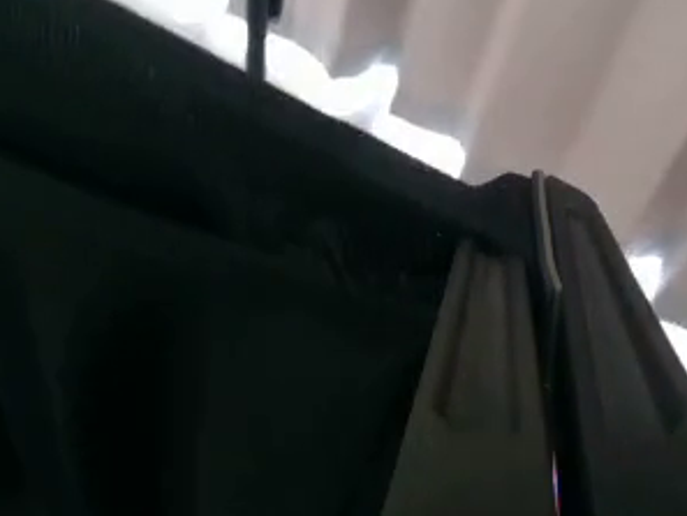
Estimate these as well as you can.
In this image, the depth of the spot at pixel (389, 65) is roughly 4.8 ft.
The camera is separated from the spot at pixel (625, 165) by 4.0 ft.
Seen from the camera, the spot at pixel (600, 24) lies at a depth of 3.7 ft.
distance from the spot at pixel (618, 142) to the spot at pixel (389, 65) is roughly 1.6 ft
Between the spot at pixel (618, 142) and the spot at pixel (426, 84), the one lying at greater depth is the spot at pixel (426, 84).
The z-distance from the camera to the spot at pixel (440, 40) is 4.5 ft.
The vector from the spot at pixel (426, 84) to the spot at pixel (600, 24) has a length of 1.3 ft.
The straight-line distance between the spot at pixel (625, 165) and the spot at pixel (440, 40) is 1.4 ft.
